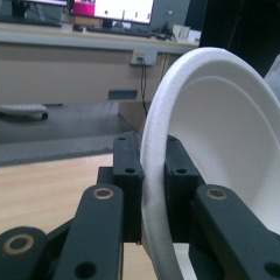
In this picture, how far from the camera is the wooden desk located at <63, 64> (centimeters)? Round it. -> The depth is 140 cm.
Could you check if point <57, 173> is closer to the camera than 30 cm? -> No.
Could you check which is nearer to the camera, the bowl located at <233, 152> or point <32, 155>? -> It looks like the bowl located at <233, 152> is nearer.
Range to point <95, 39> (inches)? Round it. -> Depth: 55 in.
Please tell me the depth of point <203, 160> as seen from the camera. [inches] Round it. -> It's about 8 in away.
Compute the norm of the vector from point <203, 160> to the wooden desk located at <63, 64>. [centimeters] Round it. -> approx 137 cm
